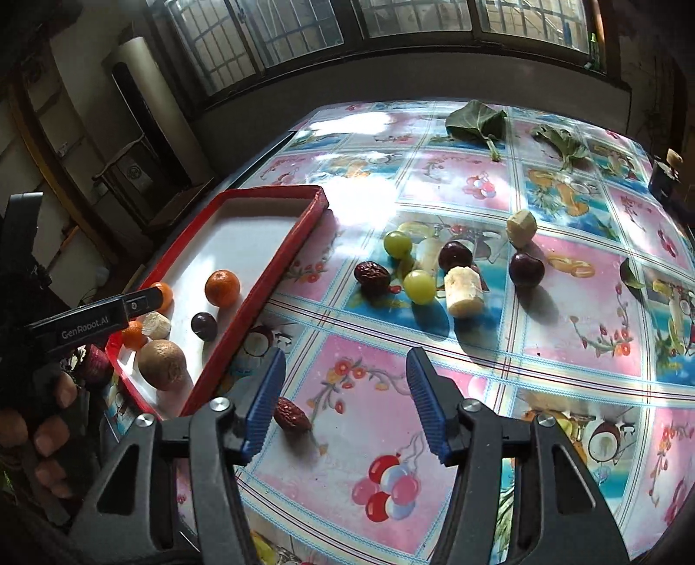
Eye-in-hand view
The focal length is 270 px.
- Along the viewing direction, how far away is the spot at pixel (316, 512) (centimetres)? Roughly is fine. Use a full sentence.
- The depth of the spot at pixel (316, 512) is 12 centimetres.
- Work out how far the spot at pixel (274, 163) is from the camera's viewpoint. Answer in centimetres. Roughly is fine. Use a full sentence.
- Looking through the camera, the spot at pixel (274, 163) is about 46 centimetres away.
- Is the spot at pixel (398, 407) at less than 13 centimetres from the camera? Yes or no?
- No.
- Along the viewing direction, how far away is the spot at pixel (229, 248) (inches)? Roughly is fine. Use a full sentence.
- The distance between the lens and the spot at pixel (229, 248) is 12 inches.
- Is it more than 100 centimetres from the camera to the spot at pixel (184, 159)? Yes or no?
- Yes.
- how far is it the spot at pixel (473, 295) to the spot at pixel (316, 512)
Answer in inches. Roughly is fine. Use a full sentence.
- The spot at pixel (316, 512) lies at a distance from the spot at pixel (473, 295) of about 7 inches.
